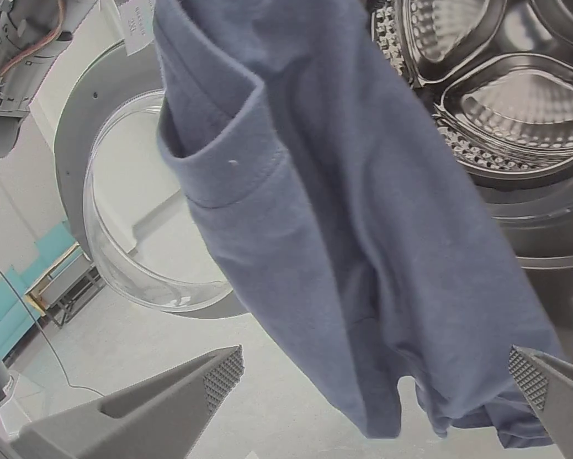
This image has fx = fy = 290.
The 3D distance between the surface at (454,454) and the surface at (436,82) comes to 68.1 cm.
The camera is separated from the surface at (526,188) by 24.0 cm.
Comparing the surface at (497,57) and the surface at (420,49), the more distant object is the surface at (420,49).
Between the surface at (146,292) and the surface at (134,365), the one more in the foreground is the surface at (146,292).
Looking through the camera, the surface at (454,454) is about 32.2 cm away.
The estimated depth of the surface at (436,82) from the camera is 47.6 cm.
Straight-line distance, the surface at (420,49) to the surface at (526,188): 39.6 cm.
